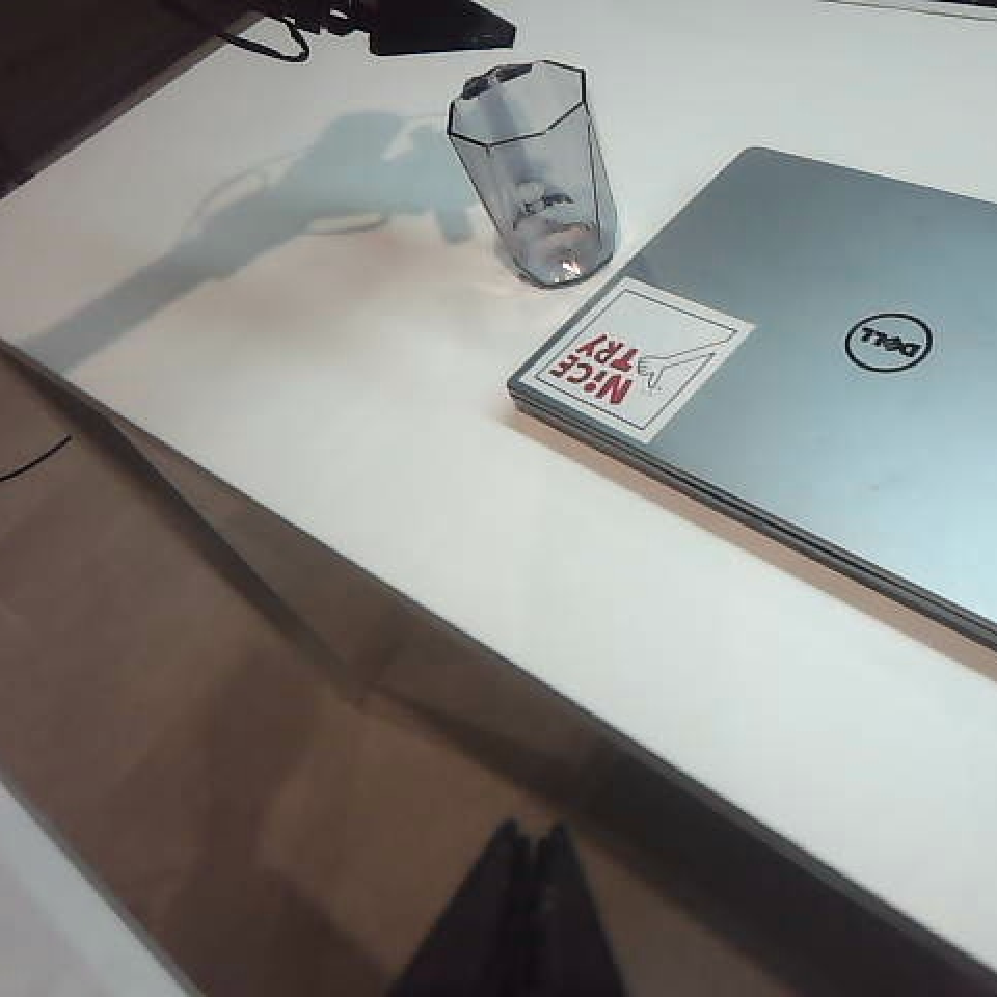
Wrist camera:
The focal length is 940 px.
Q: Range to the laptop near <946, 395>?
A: Depth: 42.8 cm.
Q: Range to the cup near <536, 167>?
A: Depth: 49.5 cm.
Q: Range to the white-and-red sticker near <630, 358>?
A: Depth: 48.9 cm.
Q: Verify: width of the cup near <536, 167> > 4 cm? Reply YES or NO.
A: YES
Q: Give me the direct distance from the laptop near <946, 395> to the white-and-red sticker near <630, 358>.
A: Just about 15.7 cm.
